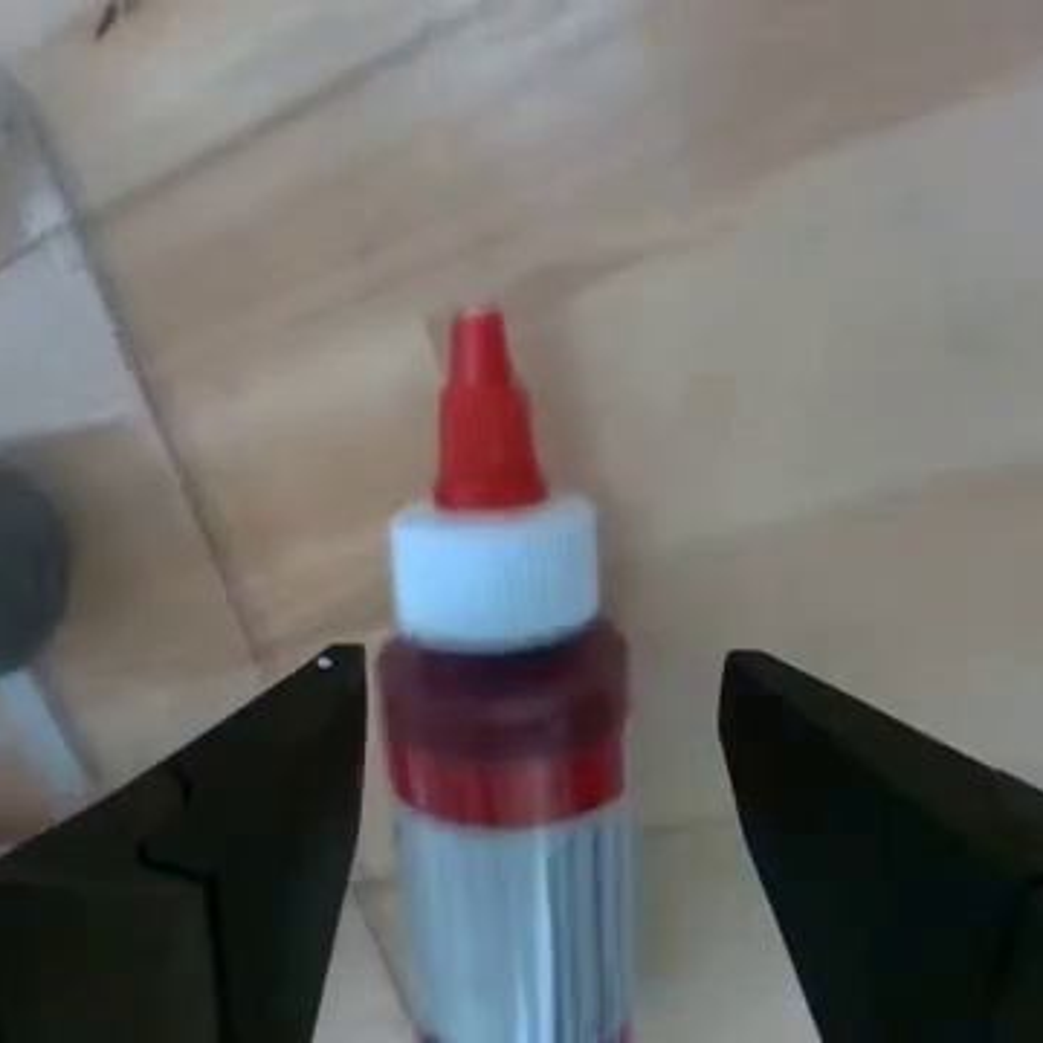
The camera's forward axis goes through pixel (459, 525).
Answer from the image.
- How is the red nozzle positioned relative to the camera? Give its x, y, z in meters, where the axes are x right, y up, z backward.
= [0.004, 0.006, -0.122]
